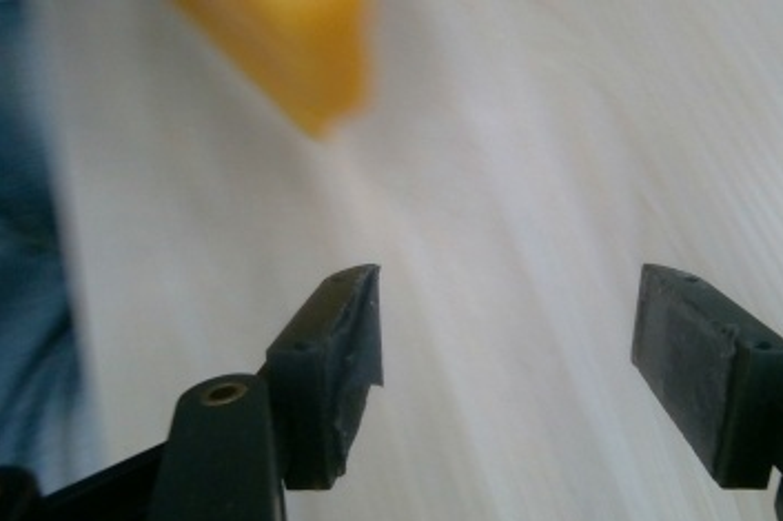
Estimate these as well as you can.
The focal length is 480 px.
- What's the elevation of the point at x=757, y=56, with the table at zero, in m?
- 0.000 meters
